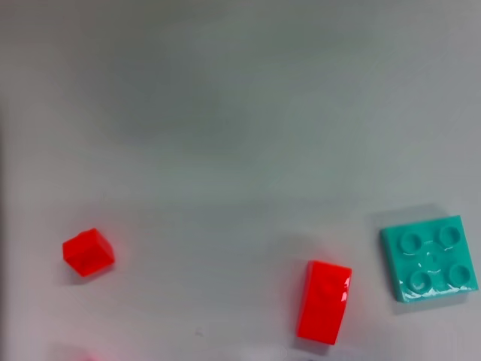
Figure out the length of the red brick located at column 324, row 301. roughly 0.033 meters
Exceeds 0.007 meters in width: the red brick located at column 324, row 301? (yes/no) yes
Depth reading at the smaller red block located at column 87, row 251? roughly 0.192 meters
